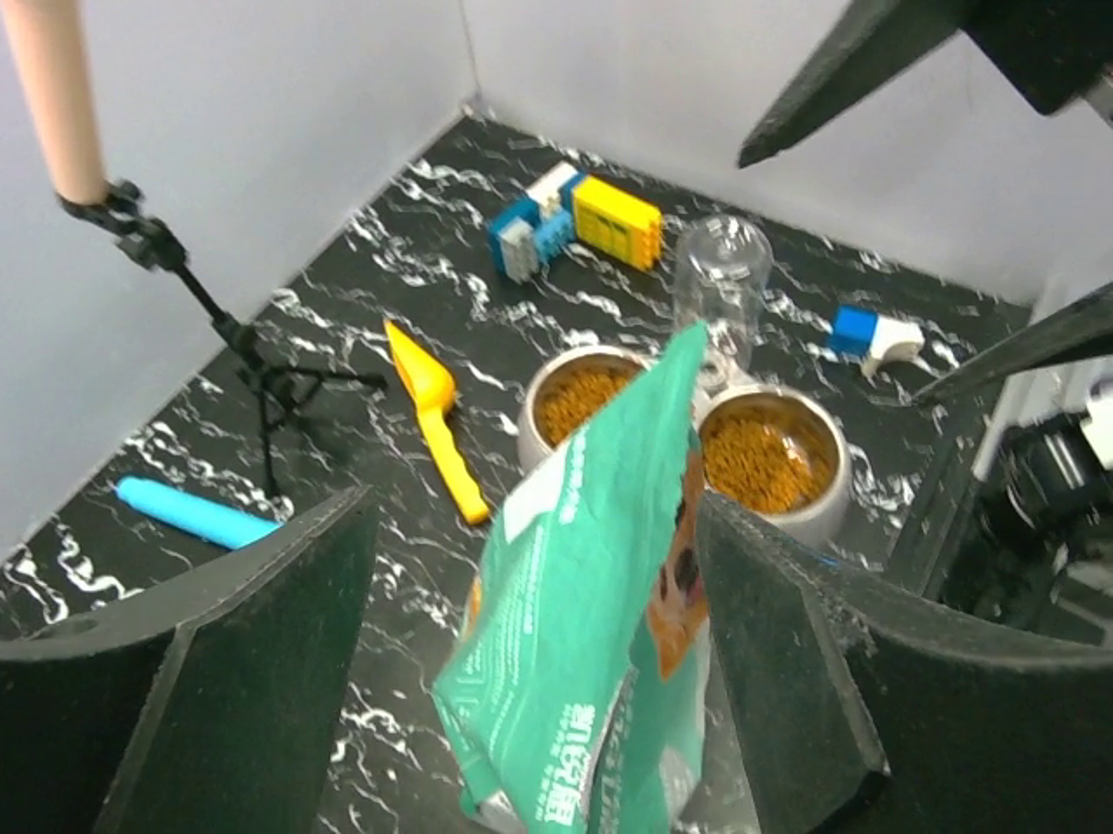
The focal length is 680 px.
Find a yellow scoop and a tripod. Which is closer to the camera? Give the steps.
Yellow scoop: at (430, 386), depth ≈ 65.2 cm
Tripod: at (145, 238), depth ≈ 47.7 cm
Depths: 47.7 < 65.2
Closer: tripod
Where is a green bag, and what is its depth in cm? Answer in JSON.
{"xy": [569, 687], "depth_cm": 26.0}
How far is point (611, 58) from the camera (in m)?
0.785
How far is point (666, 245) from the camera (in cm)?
78.5
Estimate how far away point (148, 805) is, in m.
0.068
